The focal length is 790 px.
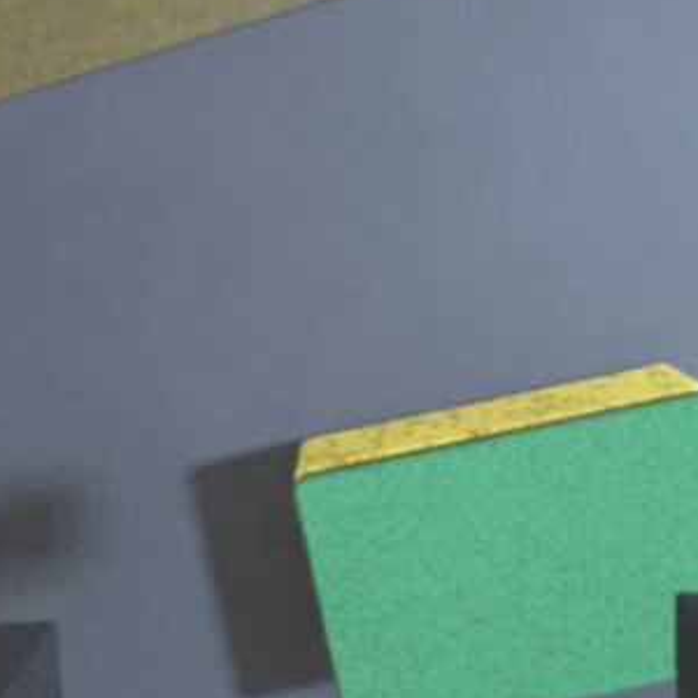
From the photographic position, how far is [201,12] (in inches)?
39.72

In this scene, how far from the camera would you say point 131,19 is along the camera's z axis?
101.1 centimetres

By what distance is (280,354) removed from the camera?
227mm

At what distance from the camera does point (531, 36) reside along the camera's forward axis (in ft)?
0.684

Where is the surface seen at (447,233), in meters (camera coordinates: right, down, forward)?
(0.028, -0.033, 0.220)

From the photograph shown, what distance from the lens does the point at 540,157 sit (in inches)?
8.48

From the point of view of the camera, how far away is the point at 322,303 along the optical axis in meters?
0.224

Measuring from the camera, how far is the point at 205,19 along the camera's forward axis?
3.316 feet

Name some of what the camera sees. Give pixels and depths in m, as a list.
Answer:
- sponge (517, 547): 0.203 m

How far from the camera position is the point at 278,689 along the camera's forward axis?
24.7cm

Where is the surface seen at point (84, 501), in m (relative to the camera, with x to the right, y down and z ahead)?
(-0.075, 0.042, 0.235)
